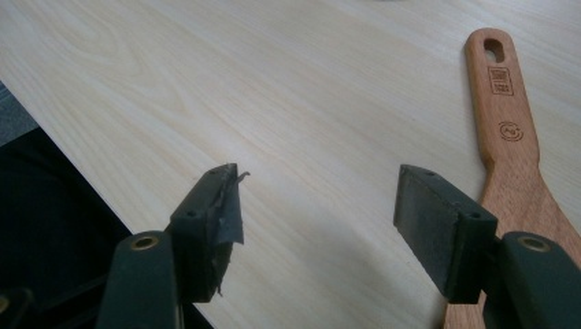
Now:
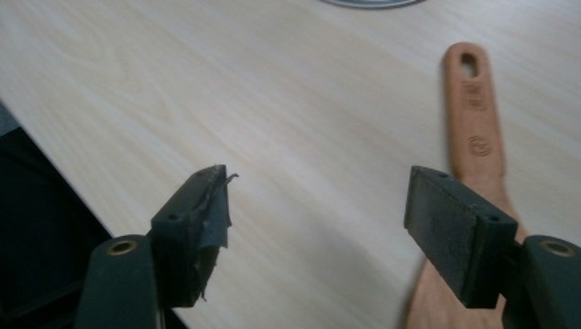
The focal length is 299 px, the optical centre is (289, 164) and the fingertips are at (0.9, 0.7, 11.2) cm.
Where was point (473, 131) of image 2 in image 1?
[503, 116]
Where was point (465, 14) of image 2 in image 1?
[484, 1]
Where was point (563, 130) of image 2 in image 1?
out of view
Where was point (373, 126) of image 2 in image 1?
[395, 114]
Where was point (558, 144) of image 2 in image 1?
out of view
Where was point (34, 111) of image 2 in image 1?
[48, 107]
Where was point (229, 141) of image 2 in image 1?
[247, 132]
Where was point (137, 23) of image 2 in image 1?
[150, 19]
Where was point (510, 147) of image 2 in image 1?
[542, 132]
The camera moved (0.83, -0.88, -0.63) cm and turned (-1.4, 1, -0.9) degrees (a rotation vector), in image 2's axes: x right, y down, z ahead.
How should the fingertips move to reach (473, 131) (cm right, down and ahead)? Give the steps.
In image 1: (503, 116)
Lens distortion: small
Without the rotation = (503, 116) rotated by (1.4, -1, 0.9) degrees = (497, 112)
Disparity in x = 497 - 473 = 24 px
Pixels from centre = 497 - 289 = 208 px
Depth = (focal length * move right - pixels from centre * move ahead) / disparity = (299 * 0.83 - 208 * (-0.63)) / 24 = (248.17 - (-131.04)) / 24 = 379.21 / 24 = 15.8 cm
Right of the camera = (x - centre x) * depth / focal length = (473 - 289) * 15.8 / 299 = 9.7 cm
Down from the camera = (y - centre y) * depth / focal length = (131 - 164) * 15.8 / 299 = -1.7 cm
Offset = (right, down, depth) - fingertips = (9.7, -1.7, 15.8) - (0.9, 0.7, 11.2) = (8.8, -2.4, 4.6) cm
Would closing now pinch that exact spot? no
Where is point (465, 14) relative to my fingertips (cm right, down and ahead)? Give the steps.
In image 1: (484, 1)
Lens distortion: small
Without the rotation = (484, 1) rotated by (1.4, -1, 0.9) degrees = (482, -4)
Disparity in y = -4 - 14 = -18 px
Pixels from centre = -4 - 164 = -168 px
Depth = (focal length * move down - pixels from centre * move ahead) / disparity = (299 * (-0.88) - (-168) * (-0.63)) / (-18) = (-263.12 - 105.84) / (-18) = -368.96 / (-18) = 20.5 cm
Right of the camera: about 12.2 cm
Down from the camera: about -10.4 cm
Offset = (right, down, depth) - fingertips = (12.2, -10.4, 20.5) - (0.9, 0.7, 11.2) = (11.3, -11.1, 9.3) cm
Would closing now pinch that exact spot? no
